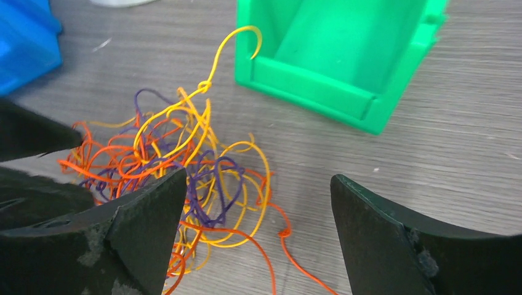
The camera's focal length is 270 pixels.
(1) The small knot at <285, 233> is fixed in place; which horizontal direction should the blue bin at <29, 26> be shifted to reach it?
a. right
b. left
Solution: a
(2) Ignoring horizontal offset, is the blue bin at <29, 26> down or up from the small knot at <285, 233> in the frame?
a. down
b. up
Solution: b
